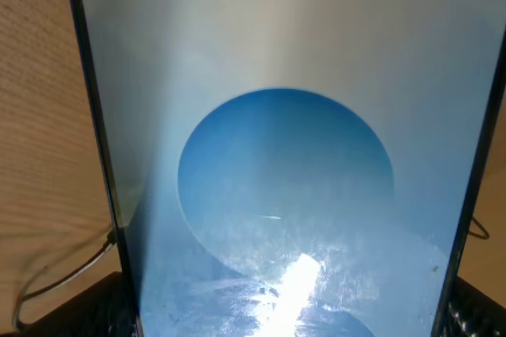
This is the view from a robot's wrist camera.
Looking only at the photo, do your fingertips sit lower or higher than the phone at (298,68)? The fingertips are lower in the photo.
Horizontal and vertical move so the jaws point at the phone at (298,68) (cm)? 0.3cm to the right and 5.7cm up should do it.
